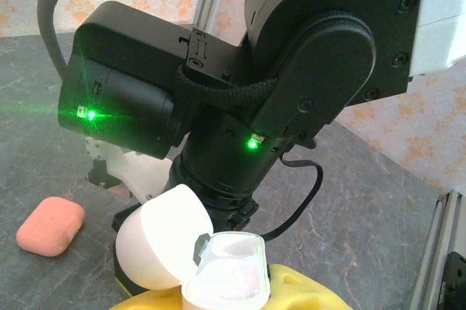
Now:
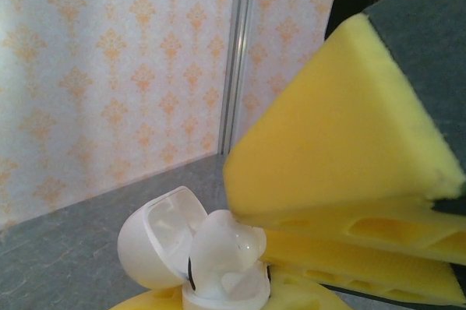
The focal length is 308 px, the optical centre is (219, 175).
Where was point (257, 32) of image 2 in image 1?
out of view
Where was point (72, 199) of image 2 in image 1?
[24, 30]
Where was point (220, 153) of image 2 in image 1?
[196, 24]
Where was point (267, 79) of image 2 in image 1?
out of view
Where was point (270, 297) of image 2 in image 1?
moved
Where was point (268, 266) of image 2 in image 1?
moved
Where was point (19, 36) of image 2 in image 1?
out of view
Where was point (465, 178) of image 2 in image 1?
out of view
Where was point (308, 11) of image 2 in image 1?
out of view
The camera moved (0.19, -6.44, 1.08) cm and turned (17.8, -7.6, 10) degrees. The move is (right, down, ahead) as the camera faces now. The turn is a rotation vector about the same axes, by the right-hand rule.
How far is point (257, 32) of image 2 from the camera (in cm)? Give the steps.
Same point in image 1: out of view, so can't triangulate
Depth ≈ 75.6 cm
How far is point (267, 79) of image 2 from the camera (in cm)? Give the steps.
Same point in image 1: out of view, so can't triangulate
Depth ≈ 77.6 cm
